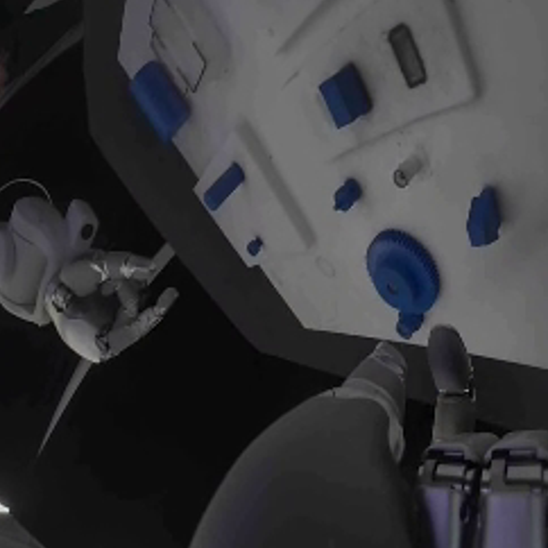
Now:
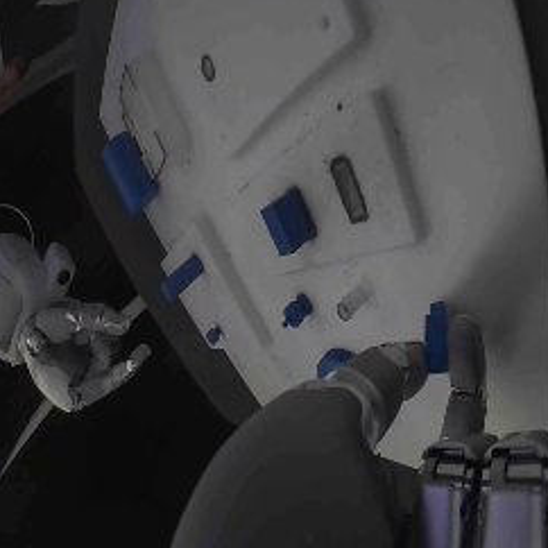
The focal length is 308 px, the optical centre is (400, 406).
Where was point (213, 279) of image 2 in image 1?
[255, 185]
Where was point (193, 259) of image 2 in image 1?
[233, 168]
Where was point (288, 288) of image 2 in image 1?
[337, 174]
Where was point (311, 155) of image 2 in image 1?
[368, 29]
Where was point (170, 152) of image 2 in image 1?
[210, 62]
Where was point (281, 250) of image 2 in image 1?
[339, 121]
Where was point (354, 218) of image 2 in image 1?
[412, 82]
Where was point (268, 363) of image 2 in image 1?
[310, 268]
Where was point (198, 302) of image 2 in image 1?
[236, 215]
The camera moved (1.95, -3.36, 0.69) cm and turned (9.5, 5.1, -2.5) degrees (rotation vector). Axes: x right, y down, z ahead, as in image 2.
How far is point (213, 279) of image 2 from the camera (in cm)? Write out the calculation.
Match in image 1: (255, 185)
Lens distortion: too large to triangulate
Estimated depth ≈ 22.3 cm
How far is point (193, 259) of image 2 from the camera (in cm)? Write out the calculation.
Match in image 1: (233, 168)
Lens distortion: too large to triangulate
Estimated depth ≈ 21.1 cm
